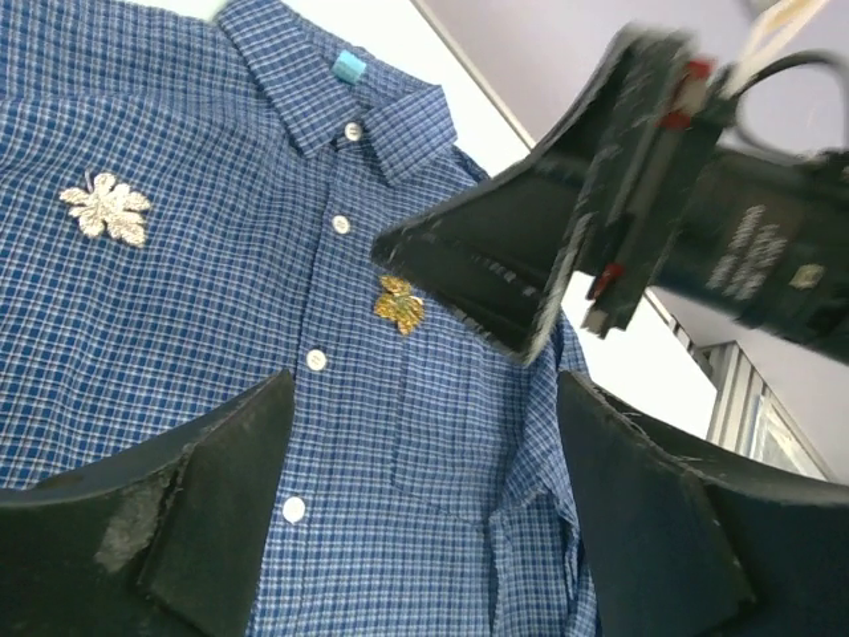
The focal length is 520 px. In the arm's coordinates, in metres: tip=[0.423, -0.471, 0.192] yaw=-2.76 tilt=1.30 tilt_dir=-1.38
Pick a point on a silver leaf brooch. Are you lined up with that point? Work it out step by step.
Silver leaf brooch: at (106, 210)
Spot straight below the gripper: (255, 448)
Gap right in the picture ~ -0.092 m
Gap up in the picture ~ 0.114 m
Picture right, in the arm's axes = (cos(yaw), sin(yaw)) = (cos(-2.76), sin(-2.76)) = (-0.928, -0.372)
Picture up, in the arm's axes = (-sin(yaw), cos(yaw)) = (0.372, -0.928)
Move = gap right * picture right + gap up * picture up = -0.092 * (-0.928, -0.372) + 0.114 * (0.372, -0.928) = (0.128, -0.072) m
Goal = tip + move = (0.423, -0.471) + (0.128, -0.072) = (0.551, -0.543) m
Length of the move = sqrt(0.128**2 + (-0.072)**2) = 0.147 m
Lined up (within 0.02 m)? 0.147 >= 0.02, so no
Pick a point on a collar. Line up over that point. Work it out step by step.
Collar: at (352, 100)
Spot straight below the gripper: (255, 448)
Gap right in the picture ~ 0.035 m
Gap up in the picture ~ 0.240 m
Picture right, in the arm's axes = (cos(yaw), sin(yaw)) = (cos(-2.76), sin(-2.76)) = (-0.928, -0.372)
Picture up, in the arm's axes = (-sin(yaw), cos(yaw)) = (0.372, -0.928)
Move = gap right * picture right + gap up * picture up = 0.035 * (-0.928, -0.372) + 0.240 * (0.372, -0.928) = (0.057, -0.236) m
Goal = tip + move = (0.423, -0.471) + (0.057, -0.236) = (0.480, -0.707) m
Length of the move = sqrt(0.057**2 + (-0.236)**2) = 0.243 m
Lined up to begin with (within 0.02 m)? 0.243 >= 0.02, so no
